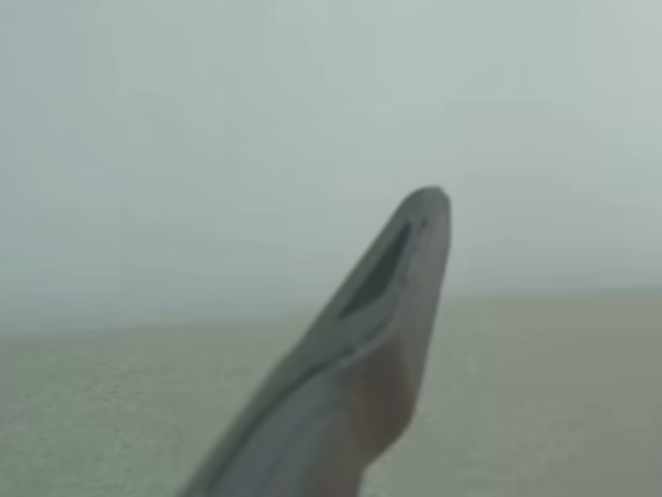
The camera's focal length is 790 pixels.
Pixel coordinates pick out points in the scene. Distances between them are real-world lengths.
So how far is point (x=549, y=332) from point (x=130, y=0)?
Approx. 32.0 centimeters
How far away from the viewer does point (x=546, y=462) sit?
Approx. 32.1 centimeters
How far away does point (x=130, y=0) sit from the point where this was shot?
Approx. 52.2 centimeters
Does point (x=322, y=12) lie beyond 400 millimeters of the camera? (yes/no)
Yes
